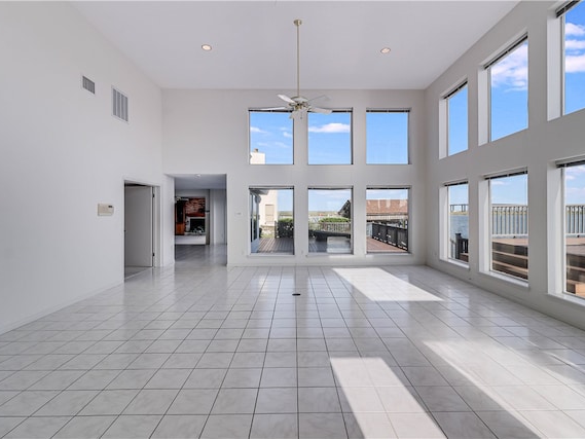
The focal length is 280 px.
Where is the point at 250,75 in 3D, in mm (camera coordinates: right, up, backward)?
(-927, 3202, -6232)

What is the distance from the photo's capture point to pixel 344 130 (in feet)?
23.5

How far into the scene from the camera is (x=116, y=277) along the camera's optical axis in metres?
5.24

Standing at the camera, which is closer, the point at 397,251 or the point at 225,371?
the point at 225,371

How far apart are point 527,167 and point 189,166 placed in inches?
266

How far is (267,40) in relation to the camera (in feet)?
16.2

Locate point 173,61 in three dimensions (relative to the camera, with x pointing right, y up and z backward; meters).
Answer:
(-2.39, 3.19, -5.68)

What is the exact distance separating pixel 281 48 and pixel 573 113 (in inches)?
177

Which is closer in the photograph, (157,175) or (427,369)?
(427,369)

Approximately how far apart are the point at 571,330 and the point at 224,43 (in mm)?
6520

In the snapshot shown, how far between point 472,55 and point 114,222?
7232 mm

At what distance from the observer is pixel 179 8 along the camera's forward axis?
419 centimetres

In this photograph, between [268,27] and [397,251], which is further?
[397,251]

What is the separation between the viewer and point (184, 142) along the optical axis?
7045mm

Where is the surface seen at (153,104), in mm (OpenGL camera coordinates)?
(-3246, 2700, -6636)

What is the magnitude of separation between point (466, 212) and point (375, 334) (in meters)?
3.77

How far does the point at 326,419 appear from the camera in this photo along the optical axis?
1787 millimetres

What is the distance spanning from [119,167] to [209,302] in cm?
316

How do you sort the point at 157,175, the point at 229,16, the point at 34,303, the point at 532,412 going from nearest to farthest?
the point at 532,412, the point at 34,303, the point at 229,16, the point at 157,175

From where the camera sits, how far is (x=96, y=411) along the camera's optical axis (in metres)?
1.92

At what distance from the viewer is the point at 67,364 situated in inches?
100

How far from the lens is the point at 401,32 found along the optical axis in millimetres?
4680

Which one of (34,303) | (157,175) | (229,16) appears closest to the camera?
(34,303)
